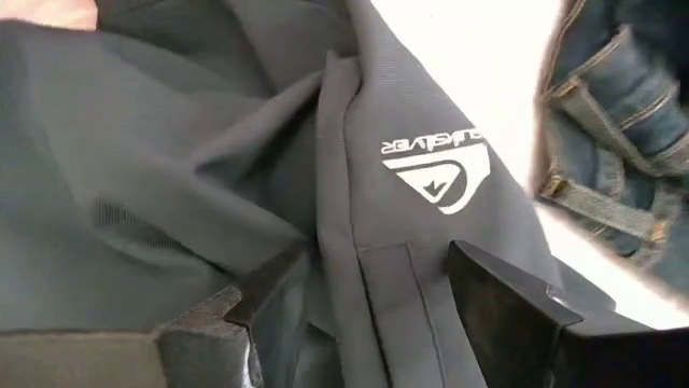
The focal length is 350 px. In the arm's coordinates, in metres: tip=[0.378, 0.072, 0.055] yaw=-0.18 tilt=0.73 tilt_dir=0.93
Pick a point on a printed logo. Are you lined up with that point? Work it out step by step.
Printed logo: at (446, 170)
Spot straight below the gripper: (379, 258)
Error right in the picture ≈ 0.017 m
Error up in the picture ≈ 0.026 m
Picture right, in the arm's axes = (cos(yaw), sin(yaw)) = (cos(-0.18), sin(-0.18)) = (0.984, -0.179)
Picture up, in the arm's axes = (-sin(yaw), cos(yaw)) = (0.179, 0.984)
Move = error right × picture right + error up × picture up = 0.017 × (0.984, -0.179) + 0.026 × (0.179, 0.984) = (0.021, 0.023) m
Target = tip + move = (0.378, 0.072) + (0.021, 0.023) = (0.399, 0.095) m
Length of the move = √(0.021² + 0.023²) = 0.031 m
Lined up (within 0.02 m)? 0.031 ≥ 0.02, so no
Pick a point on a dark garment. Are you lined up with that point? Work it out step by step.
Dark garment: at (211, 143)
Spot straight below the gripper: (379, 258)
Error right in the picture ≈ -0.053 m
Error up in the picture ≈ 0.037 m
Picture right, in the arm's axes = (cos(yaw), sin(yaw)) = (cos(-0.18), sin(-0.18)) = (0.984, -0.179)
Picture up, in the arm's axes = (-sin(yaw), cos(yaw)) = (0.179, 0.984)
Move = error right × picture right + error up × picture up = -0.053 × (0.984, -0.179) + 0.037 × (0.179, 0.984) = (-0.046, 0.046) m
Target = tip + move = (0.378, 0.072) + (-0.046, 0.046) = (0.332, 0.118) m
Length of the move = √((-0.046)² + 0.046²) = 0.065 m
Lined up (within 0.02 m)? 0.065 ≥ 0.02, so no
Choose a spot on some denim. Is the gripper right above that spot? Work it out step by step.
Denim: at (616, 120)
Spot straight below the gripper: (379, 258)
Error right in the picture ≈ 0.148 m
Error up in the picture ≈ 0.081 m
Picture right, in the arm's axes = (cos(yaw), sin(yaw)) = (cos(-0.18), sin(-0.18)) = (0.984, -0.179)
Picture up, in the arm's axes = (-sin(yaw), cos(yaw)) = (0.179, 0.984)
Move = error right × picture right + error up × picture up = 0.148 × (0.984, -0.179) + 0.081 × (0.179, 0.984) = (0.160, 0.053) m
Target = tip + move = (0.378, 0.072) + (0.160, 0.053) = (0.538, 0.125) m
Length of the move = √(0.160² + 0.053²) = 0.169 m
Lined up (within 0.02 m)? 0.169 ≥ 0.02, so no
